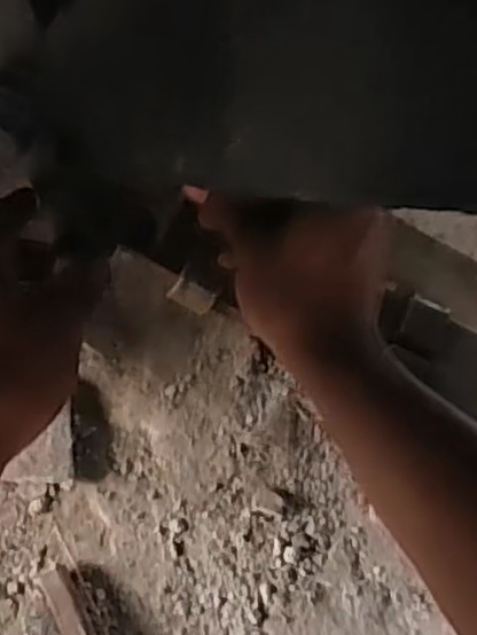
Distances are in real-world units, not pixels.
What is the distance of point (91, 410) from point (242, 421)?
14.4 centimetres

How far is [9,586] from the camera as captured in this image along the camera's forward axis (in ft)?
2.231

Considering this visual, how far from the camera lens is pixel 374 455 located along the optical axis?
348mm

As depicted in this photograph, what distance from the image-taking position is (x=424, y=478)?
0.337m

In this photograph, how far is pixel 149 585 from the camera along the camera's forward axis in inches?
26.77

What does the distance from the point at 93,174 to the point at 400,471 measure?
20.2 cm

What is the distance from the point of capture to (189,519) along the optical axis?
2.285 ft

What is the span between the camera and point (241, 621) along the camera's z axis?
66.4 centimetres

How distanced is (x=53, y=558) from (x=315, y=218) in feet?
1.485

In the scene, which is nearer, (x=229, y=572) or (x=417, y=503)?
(x=417, y=503)

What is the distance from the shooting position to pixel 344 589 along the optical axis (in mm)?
668

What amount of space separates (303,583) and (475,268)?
0.343 meters

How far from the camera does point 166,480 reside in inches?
27.87

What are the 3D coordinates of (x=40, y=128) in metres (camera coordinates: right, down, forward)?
(-0.089, -0.084, 0.362)

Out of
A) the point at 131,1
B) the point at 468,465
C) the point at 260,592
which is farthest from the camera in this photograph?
the point at 260,592

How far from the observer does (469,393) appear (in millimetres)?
486

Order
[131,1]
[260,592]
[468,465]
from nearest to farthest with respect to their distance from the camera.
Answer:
1. [468,465]
2. [131,1]
3. [260,592]

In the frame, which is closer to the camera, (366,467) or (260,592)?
(366,467)

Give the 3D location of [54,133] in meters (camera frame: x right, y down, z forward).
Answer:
(-0.084, -0.083, 0.367)

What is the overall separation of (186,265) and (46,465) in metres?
0.324

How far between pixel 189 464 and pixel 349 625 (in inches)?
7.69

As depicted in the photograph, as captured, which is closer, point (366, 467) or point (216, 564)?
point (366, 467)

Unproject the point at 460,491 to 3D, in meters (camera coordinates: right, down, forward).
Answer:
(0.093, 0.073, 0.328)
